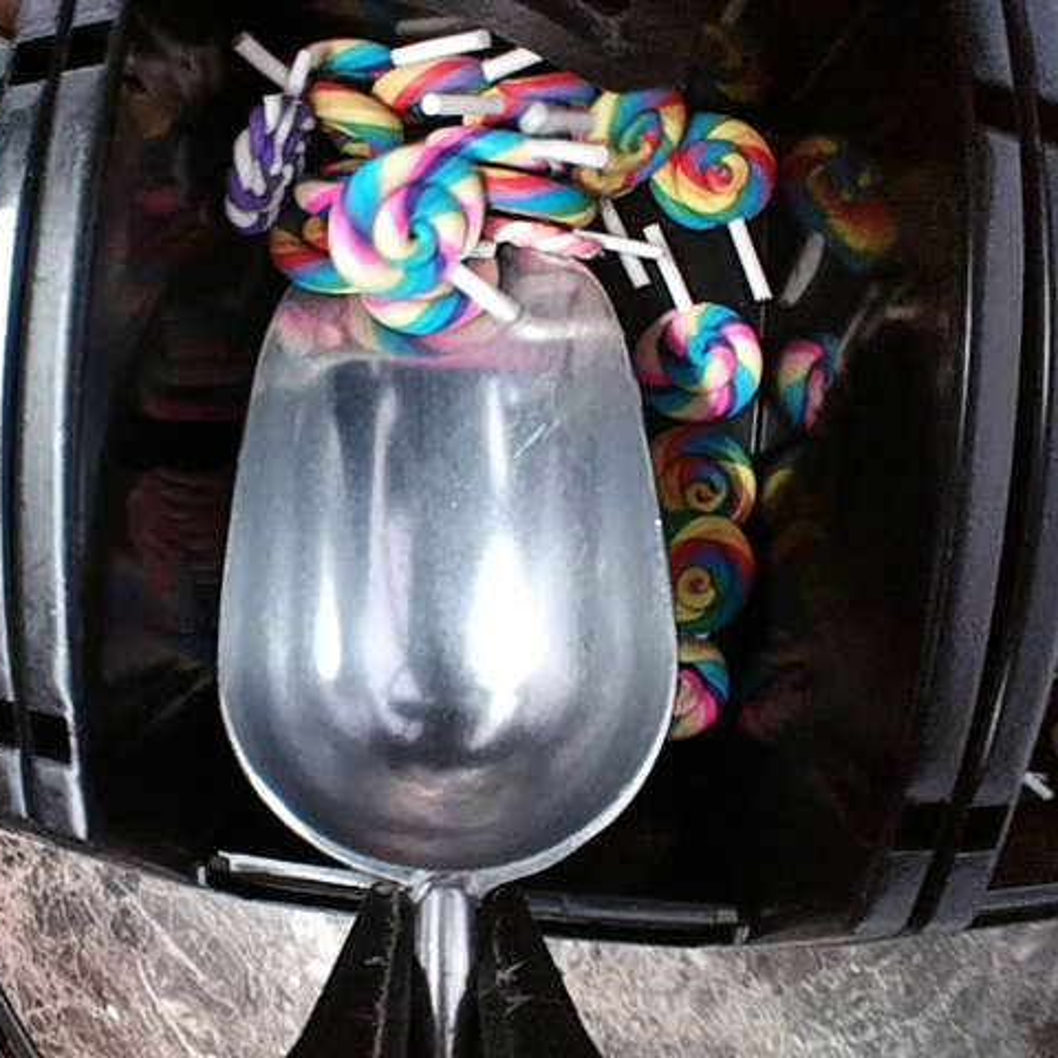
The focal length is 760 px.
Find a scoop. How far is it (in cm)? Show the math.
Pixel: (448, 640)
Opposite edges: (220, 695), (671, 622)
Size in the image = sqrt((671 - 220)^2 + (695 - 622)^2) = 457 px
Actual size: about 5.8 cm
Depth = focal length * actual size / size in the image = 760 * 5.8 / 457 = 9.6 cm
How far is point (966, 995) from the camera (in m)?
0.15
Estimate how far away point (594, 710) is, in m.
0.10
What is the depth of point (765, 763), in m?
0.12
